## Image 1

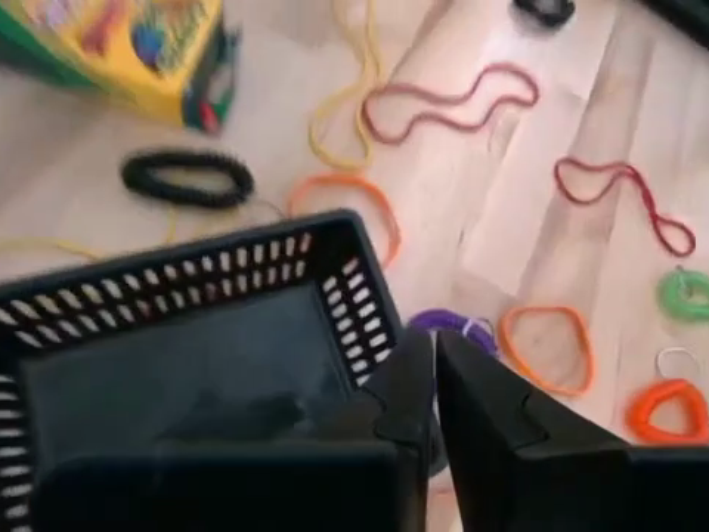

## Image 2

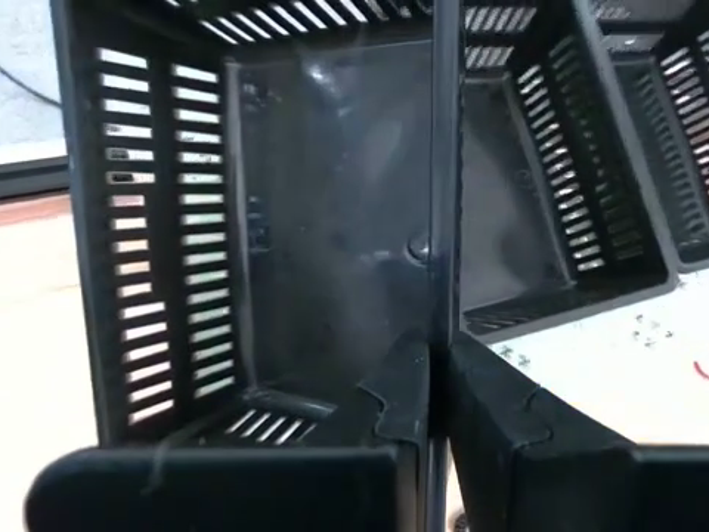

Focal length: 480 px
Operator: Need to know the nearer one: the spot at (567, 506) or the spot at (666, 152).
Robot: The spot at (567, 506) sits closer.
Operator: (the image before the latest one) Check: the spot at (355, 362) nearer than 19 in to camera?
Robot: Yes
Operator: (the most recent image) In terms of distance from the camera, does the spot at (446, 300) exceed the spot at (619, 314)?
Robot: No
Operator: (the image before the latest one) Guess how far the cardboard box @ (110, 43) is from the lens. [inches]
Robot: 9.3 in or so.
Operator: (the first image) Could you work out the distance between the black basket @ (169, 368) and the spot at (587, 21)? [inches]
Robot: About 16.5 in.
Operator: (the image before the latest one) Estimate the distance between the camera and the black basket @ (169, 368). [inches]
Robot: 8.5 in.
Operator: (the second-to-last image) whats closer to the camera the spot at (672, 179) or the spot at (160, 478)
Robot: That's the spot at (160, 478).
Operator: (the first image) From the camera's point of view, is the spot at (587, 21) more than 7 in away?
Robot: Yes
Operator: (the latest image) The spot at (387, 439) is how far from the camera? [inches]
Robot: That's 2.3 in.
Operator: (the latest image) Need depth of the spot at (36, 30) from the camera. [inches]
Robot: 48.4 in, roughly.
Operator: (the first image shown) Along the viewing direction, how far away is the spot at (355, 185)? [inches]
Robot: Estimated at 10.9 in.
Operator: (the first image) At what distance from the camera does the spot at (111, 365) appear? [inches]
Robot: About 8.3 in from the camera.
